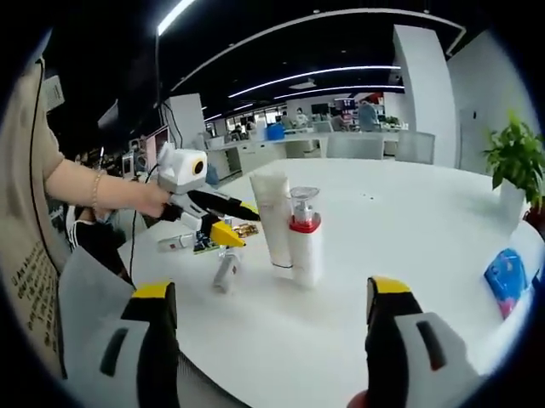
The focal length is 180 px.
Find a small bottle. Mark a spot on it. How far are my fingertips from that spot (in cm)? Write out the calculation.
Where the fingertips would meet: pixel (286, 276), depth: about 12.8 cm
Small bottle: pixel (305, 241), depth: about 22.8 cm
Ahead = object depth - fingertip depth = 22.8 - 12.8 = 10.0 cm
Right of the fingertips: about 3.3 cm
Down from the fingertips: about -0.5 cm
Total distance = sqrt(ahead^2 + right^2 + down^2) = sqrt(10.0^2 + 3.3^2 + (-0.5)^2) = 10.5 cm
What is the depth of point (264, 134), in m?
2.998
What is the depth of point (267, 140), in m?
3.001
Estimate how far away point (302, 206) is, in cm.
22.2
